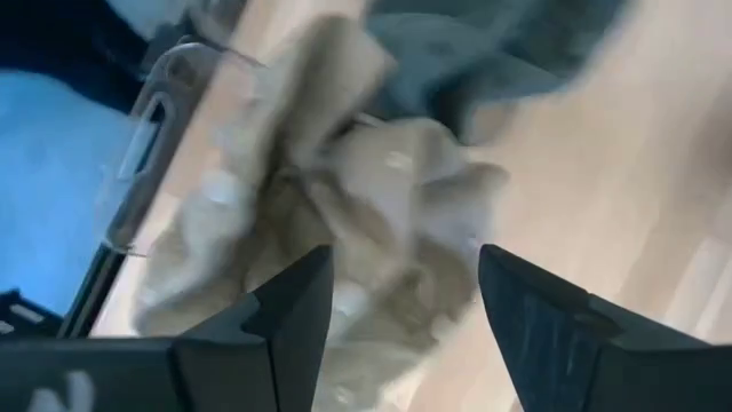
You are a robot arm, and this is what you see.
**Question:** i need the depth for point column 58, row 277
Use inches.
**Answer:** Somewhere near 44.2 inches.

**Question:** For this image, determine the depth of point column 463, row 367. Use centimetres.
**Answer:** That's 37.9 centimetres.

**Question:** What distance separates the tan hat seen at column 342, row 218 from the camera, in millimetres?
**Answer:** About 214 millimetres from the camera.

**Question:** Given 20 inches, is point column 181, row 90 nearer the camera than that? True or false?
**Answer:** true

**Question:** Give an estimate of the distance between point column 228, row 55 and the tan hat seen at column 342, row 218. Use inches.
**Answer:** Somewhere around 10.4 inches.

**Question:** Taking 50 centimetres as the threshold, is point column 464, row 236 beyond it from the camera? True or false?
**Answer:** false

